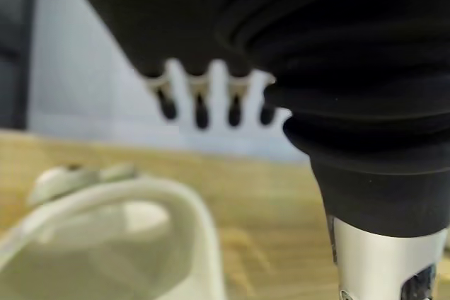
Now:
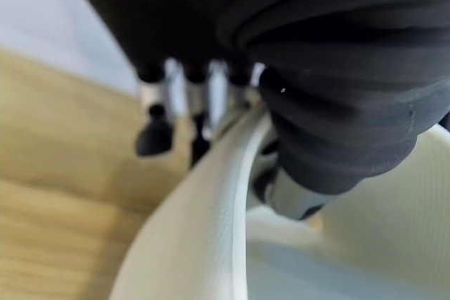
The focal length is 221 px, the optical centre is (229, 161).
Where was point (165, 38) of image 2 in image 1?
on the gripper
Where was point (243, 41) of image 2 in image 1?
on the gripper
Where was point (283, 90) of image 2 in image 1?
on the gripper
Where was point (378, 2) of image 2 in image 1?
on the gripper
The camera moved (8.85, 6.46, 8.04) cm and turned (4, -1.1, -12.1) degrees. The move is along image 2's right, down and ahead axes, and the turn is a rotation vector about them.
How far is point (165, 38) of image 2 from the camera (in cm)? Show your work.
Same point in image 1: it moves with the camera, so can't triangulate
Depth ~ 8.8 cm
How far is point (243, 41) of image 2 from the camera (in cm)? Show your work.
Same point in image 1: it moves with the camera, so can't triangulate
Depth ~ 7.0 cm
